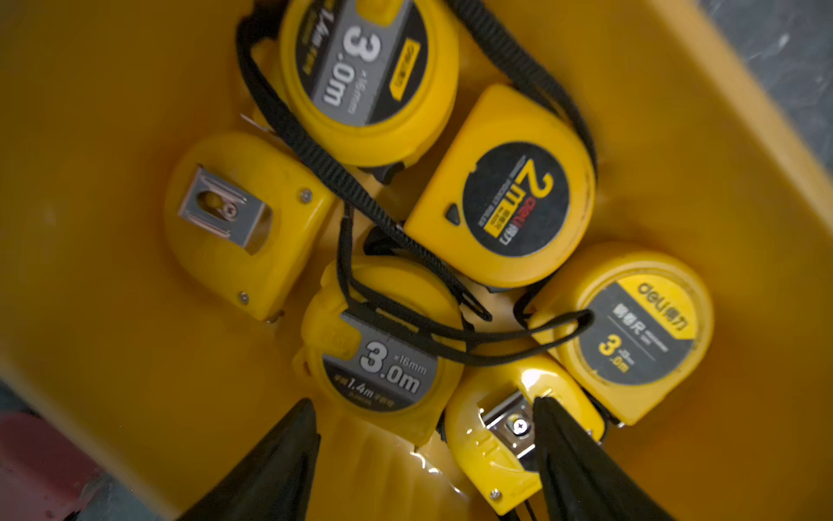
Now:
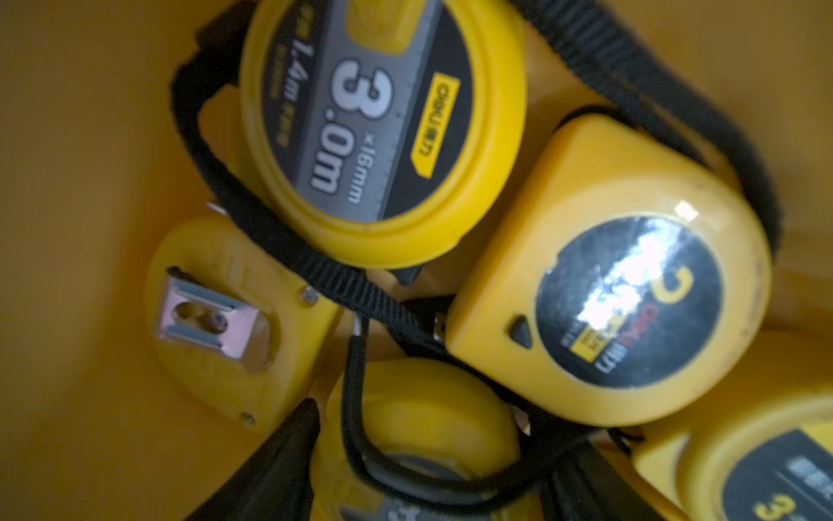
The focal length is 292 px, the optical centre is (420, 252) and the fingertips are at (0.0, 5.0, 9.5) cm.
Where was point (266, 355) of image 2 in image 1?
[263, 243]
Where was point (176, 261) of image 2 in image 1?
[201, 161]
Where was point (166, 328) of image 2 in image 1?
[187, 213]
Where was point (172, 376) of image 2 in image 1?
[178, 265]
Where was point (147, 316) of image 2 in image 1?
[165, 211]
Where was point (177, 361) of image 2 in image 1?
[185, 248]
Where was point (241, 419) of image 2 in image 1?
[237, 298]
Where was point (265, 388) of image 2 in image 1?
[262, 270]
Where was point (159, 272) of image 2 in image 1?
[185, 171]
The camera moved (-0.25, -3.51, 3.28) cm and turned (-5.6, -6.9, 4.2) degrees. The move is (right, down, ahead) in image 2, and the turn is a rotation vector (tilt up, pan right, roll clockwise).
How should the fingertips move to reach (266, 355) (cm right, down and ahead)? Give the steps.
Same point in image 1: (263, 243)
Lens distortion: small
Without the rotation = (263, 243) rotated by (5.6, 6.9, -4.2) degrees = (304, 225)
Parallax in y = 225 − 355 = -130 px
Pixels from centre = 225 − 252 = -27 px
Depth = (focal length × move down − pixels from centre × move ahead) ÷ parallax = (292 × (-3.51) − (-27) × 3.28) ÷ (-130) = (-1024.92 − (-88.56)) ÷ (-130) = -936.36 ÷ (-130) = 7.2 cm
Right of the camera = (x − centre x) × depth ÷ focal length = (266 − 420) × 7.2 ÷ 292 = -3.8 cm
Down from the camera = (y − centre y) × depth ÷ focal length = (355 − 252) × 7.2 ÷ 292 = 2.5 cm
Offset = (right, down, depth) − fingertips = (-3.8, 2.5, 7.2) − (0.0, 5.0, 9.5) = (-3.8, -2.5, -2.3) cm
If I closed now, would that point be between the fingertips? no
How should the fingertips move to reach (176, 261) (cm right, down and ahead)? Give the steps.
Same point in image 1: (201, 161)
Lens distortion: small, but non-square pixels can throw off triangulation
Depth ≈ 7.7 cm
Right of the camera = (x − centre x) × depth ÷ focal length = (176 − 420) × 7.7 ÷ 292 = -6.4 cm
Down from the camera = (y − centre y) × depth ÷ focal length = (261 − 252) × 7.7 ÷ 292 = 0.2 cm
Offset = (right, down, depth) − fingertips = (-6.4, 0.2, 7.7) − (0.0, 5.0, 9.5) = (-6.4, -4.8, -1.8) cm
If I closed now, would that point be between the fingertips? no
